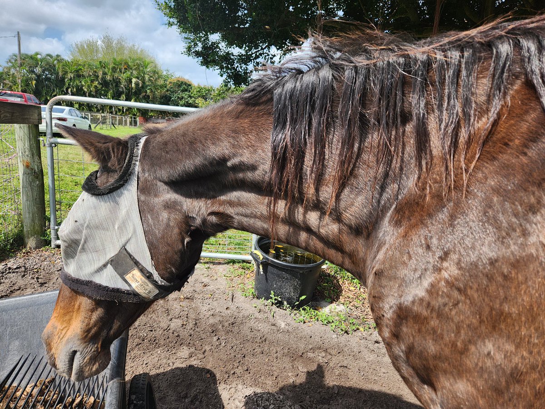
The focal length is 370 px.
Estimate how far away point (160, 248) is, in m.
0.860
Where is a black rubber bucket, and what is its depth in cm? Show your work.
Pixel: (284, 276)
Edge pixels: (251, 257), (312, 292)
Span in pixels = sqrt((312 - 251)^2 + (292 - 257)^2) = 70 px
Actual span ≈ 40.9 cm
Distance from the camera = focal length * actual span / span in pixels = 370 * 40.9 / 70 = 216.2 cm
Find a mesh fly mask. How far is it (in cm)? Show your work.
Pixel: (111, 240)
Edge pixels: (116, 300), (129, 138)
Span in pixels = sqrt((129 - 116)^2 + (300 - 138)^2) = 163 px
Actual span ≈ 37.5 cm
Distance from the camera = focal length * actual span / span in pixels = 370 * 37.5 / 163 = 85.1 cm
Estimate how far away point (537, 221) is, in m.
0.560
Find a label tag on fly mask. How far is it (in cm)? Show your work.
Pixel: (132, 274)
Edge pixels: (115, 255), (152, 296)
Span in pixels = sqrt((152 - 115)^2 + (296 - 255)^2) = 55 px
Actual span ≈ 12.9 cm
Distance from the camera = focal length * actual span / span in pixels = 370 * 12.9 / 55 = 86.8 cm
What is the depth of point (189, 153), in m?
0.816
